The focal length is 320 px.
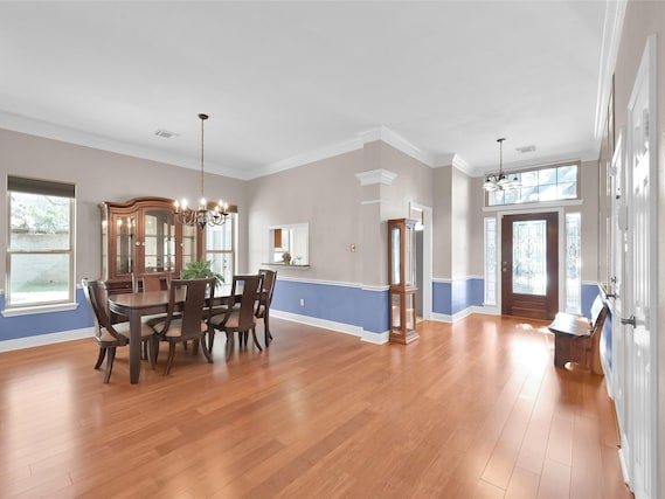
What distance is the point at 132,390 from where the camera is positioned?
2.87 meters

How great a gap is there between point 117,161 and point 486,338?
20.7 feet

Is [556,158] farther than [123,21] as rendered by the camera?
Yes

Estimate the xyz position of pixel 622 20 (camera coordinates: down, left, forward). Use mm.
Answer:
(-1587, -1998, 2303)

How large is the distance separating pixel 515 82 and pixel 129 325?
4.77 metres

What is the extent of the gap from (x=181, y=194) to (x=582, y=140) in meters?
6.70

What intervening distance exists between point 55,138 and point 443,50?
199 inches

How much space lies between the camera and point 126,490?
5.49ft

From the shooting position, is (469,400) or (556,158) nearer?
(469,400)

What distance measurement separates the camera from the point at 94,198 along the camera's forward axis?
4588mm

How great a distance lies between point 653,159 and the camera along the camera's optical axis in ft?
4.23

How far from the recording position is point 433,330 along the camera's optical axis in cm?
528

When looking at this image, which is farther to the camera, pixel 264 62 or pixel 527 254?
pixel 527 254

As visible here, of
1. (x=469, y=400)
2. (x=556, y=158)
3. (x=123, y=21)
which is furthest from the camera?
(x=556, y=158)

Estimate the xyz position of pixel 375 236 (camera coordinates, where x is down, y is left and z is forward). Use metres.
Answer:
(-0.19, -0.61, 4.60)

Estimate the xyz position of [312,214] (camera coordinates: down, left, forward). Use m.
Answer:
(-0.62, 0.37, 5.56)

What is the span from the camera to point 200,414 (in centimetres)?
249

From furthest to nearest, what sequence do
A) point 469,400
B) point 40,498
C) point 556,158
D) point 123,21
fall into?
point 556,158, point 469,400, point 123,21, point 40,498

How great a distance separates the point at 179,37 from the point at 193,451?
123 inches

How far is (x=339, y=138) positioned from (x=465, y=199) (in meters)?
3.15

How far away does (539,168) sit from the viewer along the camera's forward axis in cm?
616

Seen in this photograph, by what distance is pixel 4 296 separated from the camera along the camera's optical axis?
3.82 m

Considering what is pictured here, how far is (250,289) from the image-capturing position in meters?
3.82
